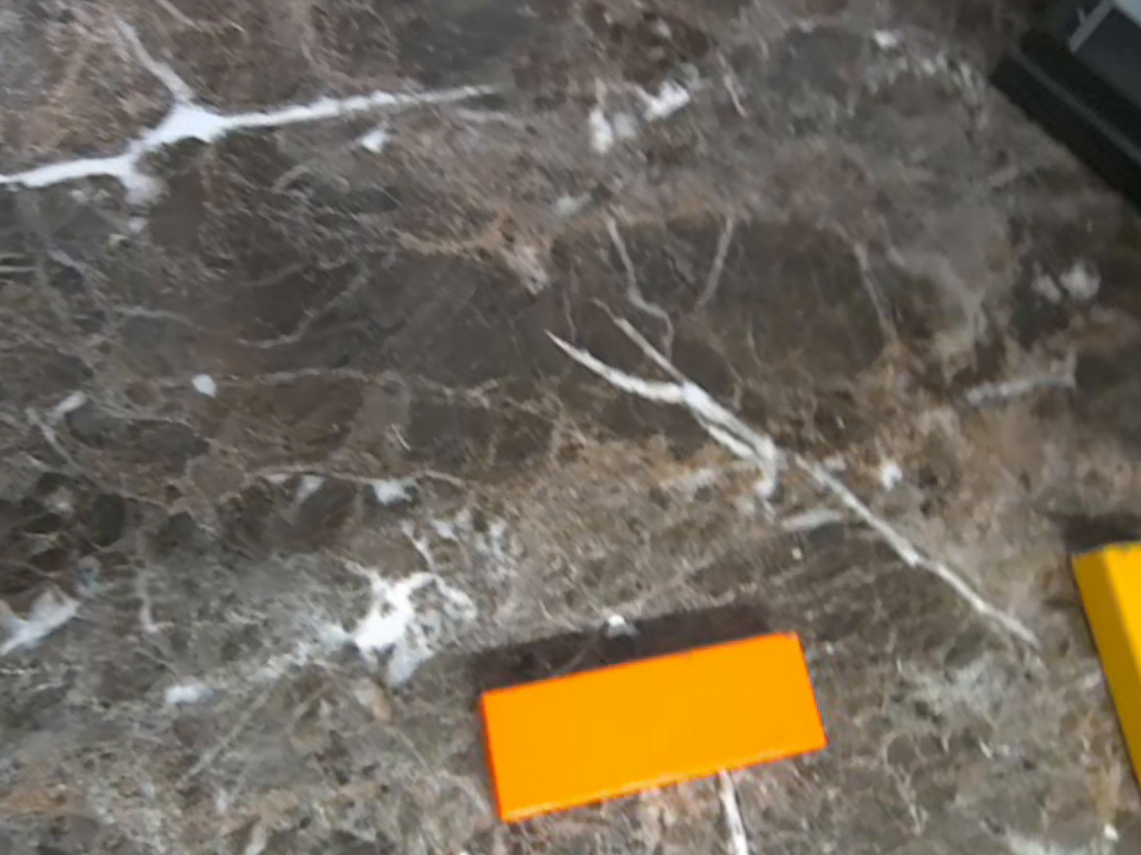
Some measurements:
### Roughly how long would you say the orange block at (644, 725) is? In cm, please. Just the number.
8.8

